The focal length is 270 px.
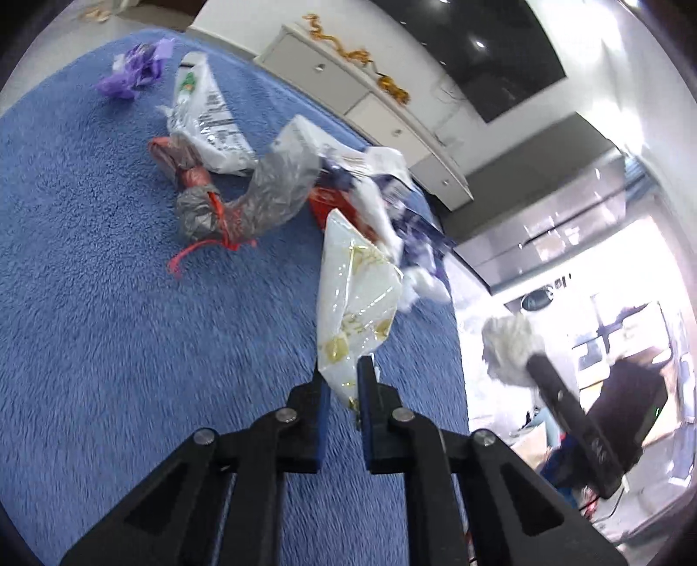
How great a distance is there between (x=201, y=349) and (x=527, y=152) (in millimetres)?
2431

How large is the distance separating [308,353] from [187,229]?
0.116 meters

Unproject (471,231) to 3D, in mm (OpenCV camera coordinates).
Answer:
(980, -477, 1876)

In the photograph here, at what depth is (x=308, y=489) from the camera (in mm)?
136

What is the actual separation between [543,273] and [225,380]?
289.8cm

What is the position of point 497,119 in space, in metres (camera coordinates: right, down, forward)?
(1.173, -1.345, 1.489)

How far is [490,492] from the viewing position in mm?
41

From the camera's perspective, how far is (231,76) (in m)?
0.235

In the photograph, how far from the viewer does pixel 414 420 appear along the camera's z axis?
0.227 ft

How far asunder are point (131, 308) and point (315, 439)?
0.388 ft

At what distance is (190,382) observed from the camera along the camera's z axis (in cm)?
12.0

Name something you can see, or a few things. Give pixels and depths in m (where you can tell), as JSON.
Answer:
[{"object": "purple wad", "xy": [133, 72]}, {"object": "white wad", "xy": [509, 348], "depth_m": 0.155}]

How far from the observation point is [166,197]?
0.470 feet

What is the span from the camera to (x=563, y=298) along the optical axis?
113.19 inches

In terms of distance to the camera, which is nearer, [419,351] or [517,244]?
[419,351]

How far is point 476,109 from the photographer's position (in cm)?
140.9

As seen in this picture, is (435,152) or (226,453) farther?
(435,152)

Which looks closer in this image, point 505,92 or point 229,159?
point 229,159
